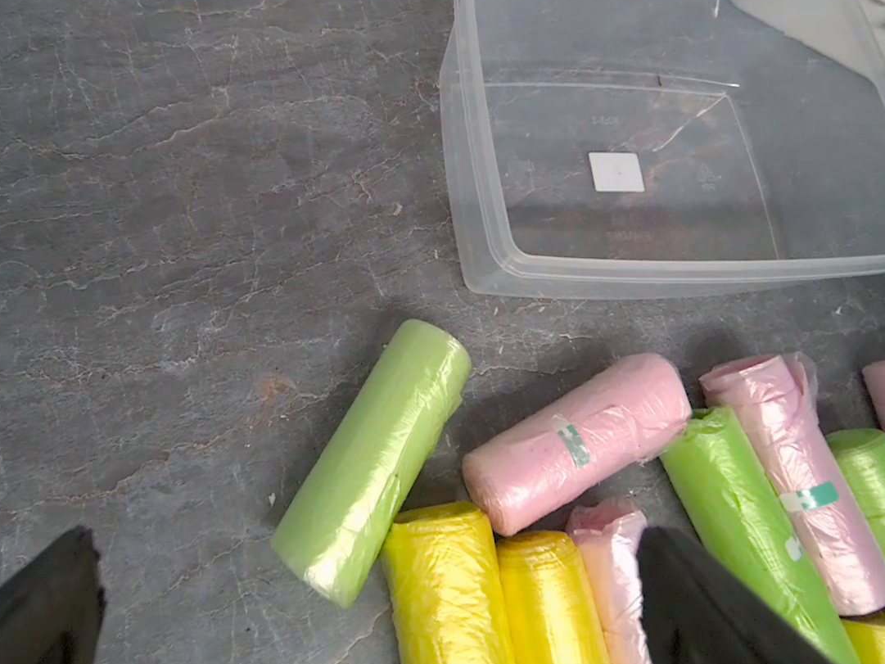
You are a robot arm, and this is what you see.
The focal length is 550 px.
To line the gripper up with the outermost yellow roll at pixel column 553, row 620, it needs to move 10 cm to the right.
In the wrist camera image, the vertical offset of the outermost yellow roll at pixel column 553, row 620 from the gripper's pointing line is 19 cm down.
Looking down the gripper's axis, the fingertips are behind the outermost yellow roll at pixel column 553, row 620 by 11 cm.
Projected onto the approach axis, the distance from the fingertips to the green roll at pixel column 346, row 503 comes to 14 cm.
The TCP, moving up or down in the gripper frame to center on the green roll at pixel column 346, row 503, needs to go 15 cm down.
